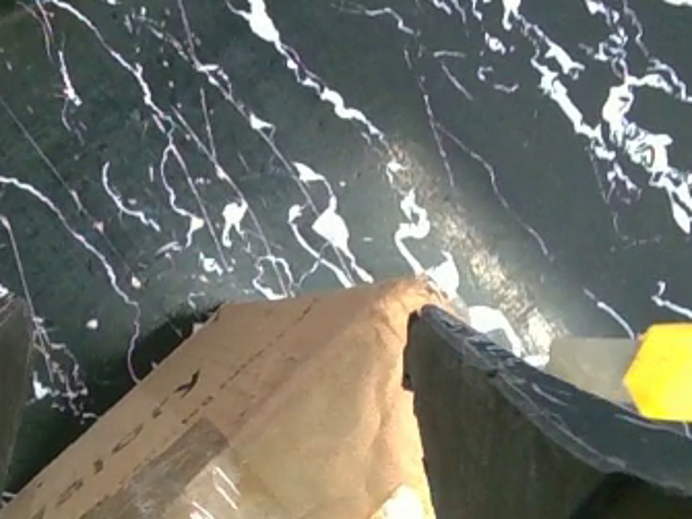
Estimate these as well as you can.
- Looking at this photo, what's the depth of point 317,497, in cm?
- 16.2 cm, roughly.
- Quick one: depth of point 488,493, in cm?
- Approximately 11.1 cm.
- I'm wondering how far point 494,110 is from point 459,154. Use cm.
- roughly 3.1 cm
- How do point 459,154 and point 34,19 compare, which is closer to the camera?
- Looks like point 34,19.
- At what distance from the camera does point 494,110 appear, in cm?
- Point 494,110 sits about 42.8 cm away.
- If you stretched a string from point 651,178 straight to point 488,493, how long would it be, in cm?
- Roughly 37.6 cm.
- I need to know: is point 118,350 nearer the camera than point 651,178 is? Return a boolean.
- true
